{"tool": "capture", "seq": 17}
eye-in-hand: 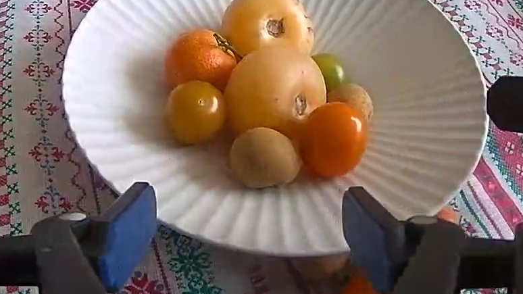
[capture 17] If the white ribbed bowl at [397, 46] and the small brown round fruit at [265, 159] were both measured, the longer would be the white ribbed bowl.
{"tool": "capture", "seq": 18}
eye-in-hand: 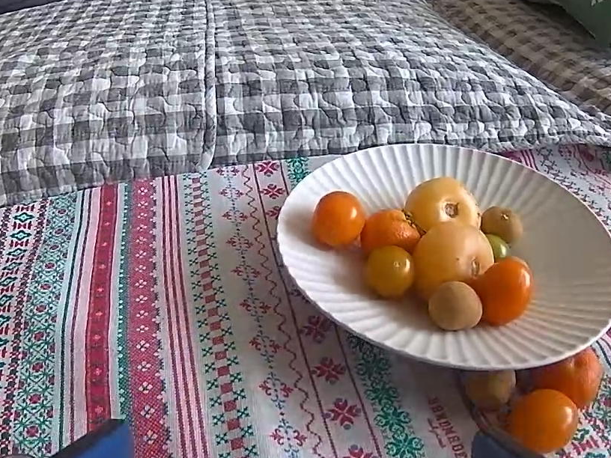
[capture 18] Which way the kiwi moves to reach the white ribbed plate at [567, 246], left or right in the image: right.
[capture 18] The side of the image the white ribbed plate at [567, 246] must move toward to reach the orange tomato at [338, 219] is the left.
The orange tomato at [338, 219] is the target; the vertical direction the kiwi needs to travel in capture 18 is up.
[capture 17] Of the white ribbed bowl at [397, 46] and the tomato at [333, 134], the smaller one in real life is the tomato.
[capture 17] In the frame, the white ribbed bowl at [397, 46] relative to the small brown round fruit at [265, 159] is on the right.
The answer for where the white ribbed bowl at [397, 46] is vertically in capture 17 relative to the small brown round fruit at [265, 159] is up.
